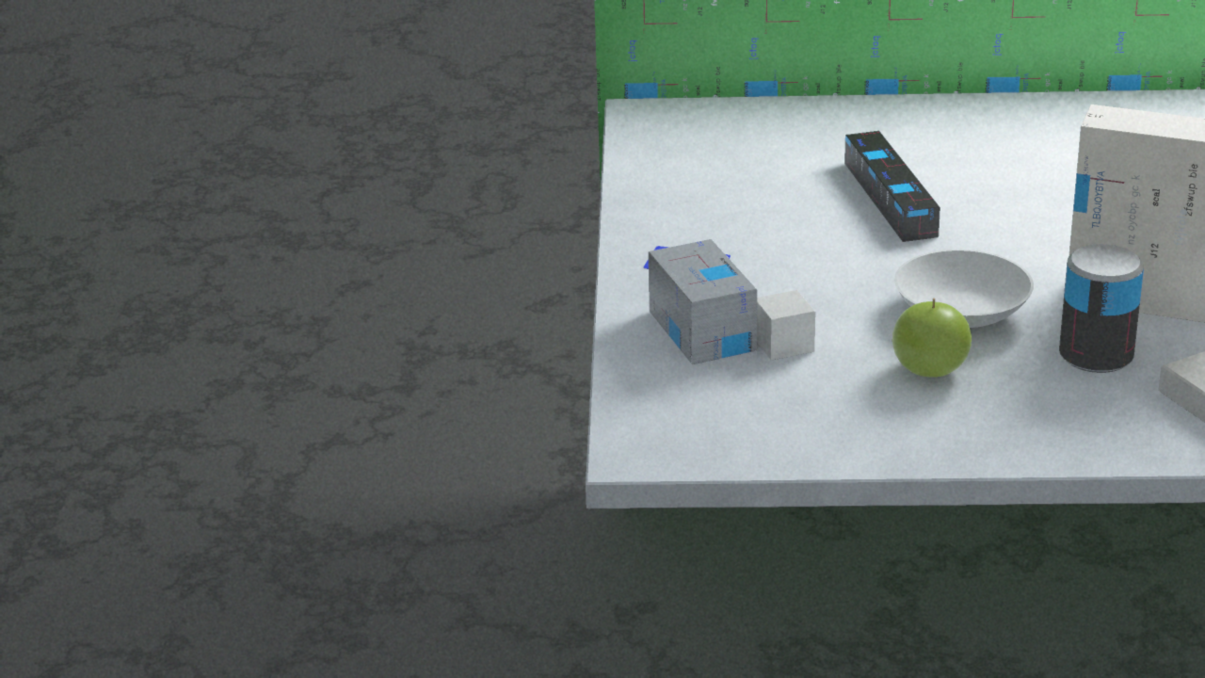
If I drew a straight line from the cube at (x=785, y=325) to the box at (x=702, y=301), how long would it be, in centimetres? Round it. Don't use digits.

nine centimetres

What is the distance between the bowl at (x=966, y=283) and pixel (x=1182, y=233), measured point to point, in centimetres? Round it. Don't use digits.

twenty-three centimetres

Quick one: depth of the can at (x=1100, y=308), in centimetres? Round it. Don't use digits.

two hundred fourteen centimetres

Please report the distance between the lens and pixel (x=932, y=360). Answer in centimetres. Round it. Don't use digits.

two hundred fourteen centimetres

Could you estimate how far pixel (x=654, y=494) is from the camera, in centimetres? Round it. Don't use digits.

two hundred four centimetres

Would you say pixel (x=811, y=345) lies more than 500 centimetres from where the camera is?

no

